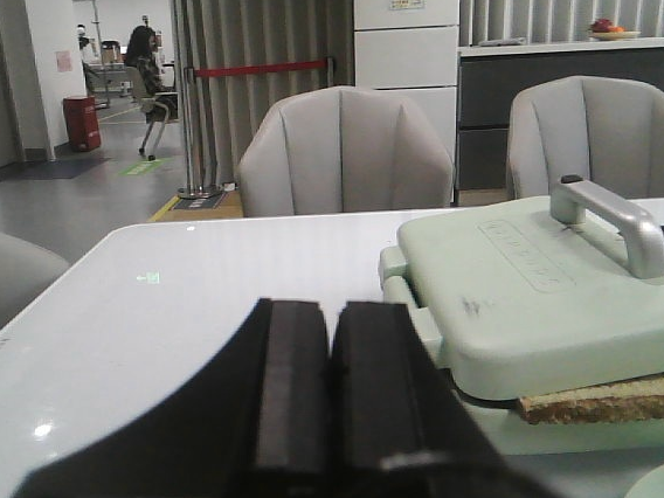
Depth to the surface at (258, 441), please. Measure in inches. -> Roughly 3.0 inches from the viewpoint.
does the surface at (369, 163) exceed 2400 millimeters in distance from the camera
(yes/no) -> no
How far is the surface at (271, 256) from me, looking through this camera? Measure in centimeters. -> Looks like 77.9 centimeters.
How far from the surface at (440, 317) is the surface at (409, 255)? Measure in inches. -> Somewhere around 4.5 inches.
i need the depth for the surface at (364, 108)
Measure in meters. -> I'd estimate 1.384 meters.
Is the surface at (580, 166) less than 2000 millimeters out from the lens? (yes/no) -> yes
